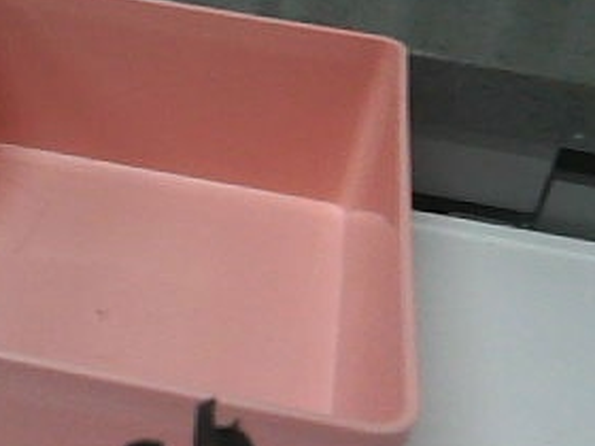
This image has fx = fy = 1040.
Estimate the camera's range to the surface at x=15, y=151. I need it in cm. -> 59.2
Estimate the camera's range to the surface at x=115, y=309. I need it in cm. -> 48.0
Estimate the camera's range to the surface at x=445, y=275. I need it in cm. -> 56.8
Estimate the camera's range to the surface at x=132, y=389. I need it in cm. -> 28.8
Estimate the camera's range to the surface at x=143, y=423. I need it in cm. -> 29.4
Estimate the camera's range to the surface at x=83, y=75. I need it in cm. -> 57.1
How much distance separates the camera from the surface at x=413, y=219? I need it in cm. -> 61.4
